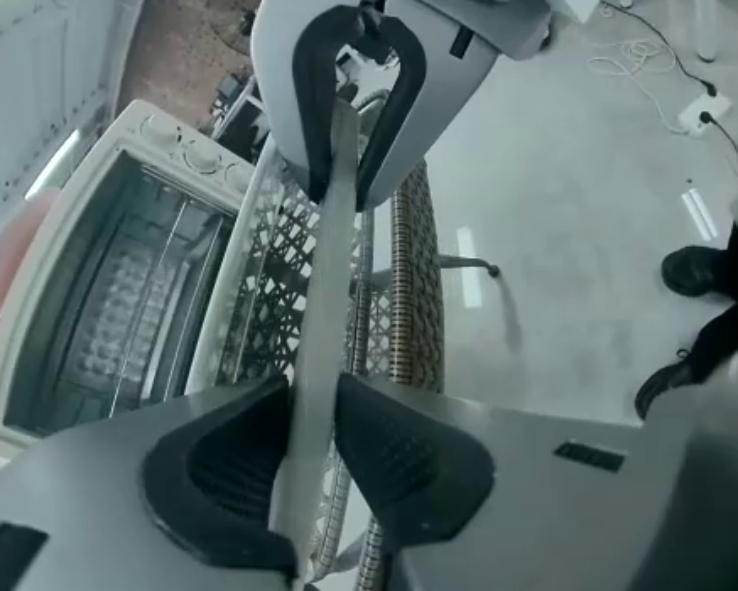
Please report the distance between the lens and the toaster oven @ [97, 294]. No need to be exact.
275 mm

Please report the distance between the lens and the spot at [309, 384]. No need to be exact.
106 mm

Please report the distance between the lens and the spot at [166, 336]. No need to be exact.
362 mm

Please report the distance between the lens and the spot at [529, 161]. No need to be exact.
785 mm

